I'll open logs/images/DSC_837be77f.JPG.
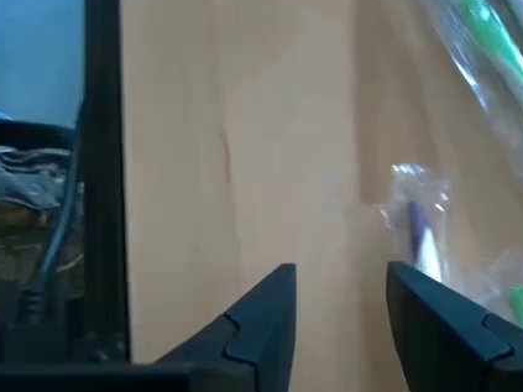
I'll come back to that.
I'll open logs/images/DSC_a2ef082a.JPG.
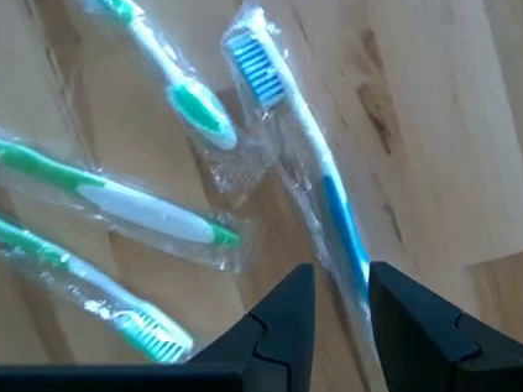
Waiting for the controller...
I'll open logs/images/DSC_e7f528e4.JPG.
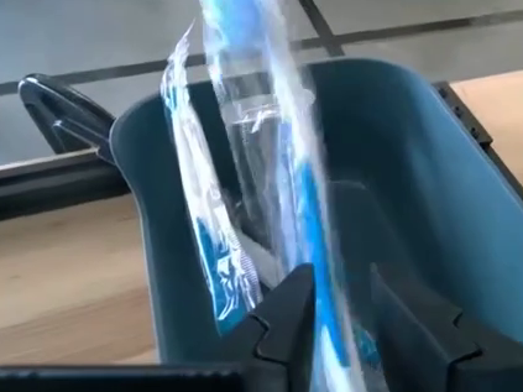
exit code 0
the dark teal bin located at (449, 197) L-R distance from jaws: Right by 5.4cm
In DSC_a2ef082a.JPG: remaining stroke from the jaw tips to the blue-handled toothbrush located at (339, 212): 5.3cm
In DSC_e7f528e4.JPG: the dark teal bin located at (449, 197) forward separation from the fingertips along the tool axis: 8.1cm
